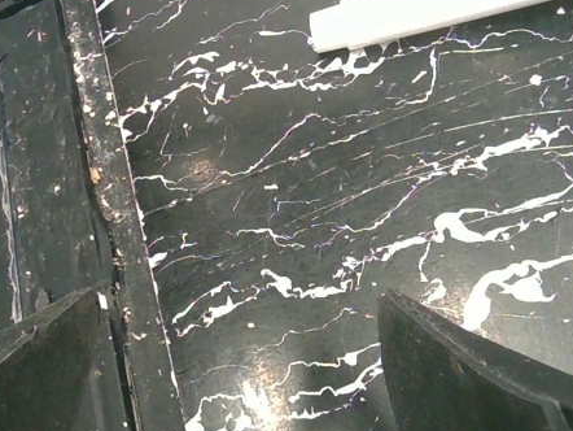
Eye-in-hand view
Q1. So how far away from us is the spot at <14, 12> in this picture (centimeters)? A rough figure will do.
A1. ~43 centimeters

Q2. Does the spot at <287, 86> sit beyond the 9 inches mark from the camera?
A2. yes

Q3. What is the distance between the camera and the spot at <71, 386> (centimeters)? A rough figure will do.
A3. ~12 centimeters

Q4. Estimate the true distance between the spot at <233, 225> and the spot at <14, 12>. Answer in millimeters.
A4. ~301 millimeters

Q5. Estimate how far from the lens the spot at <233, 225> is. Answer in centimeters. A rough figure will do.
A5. ~32 centimeters

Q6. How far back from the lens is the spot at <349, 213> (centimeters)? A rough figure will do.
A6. ~31 centimeters

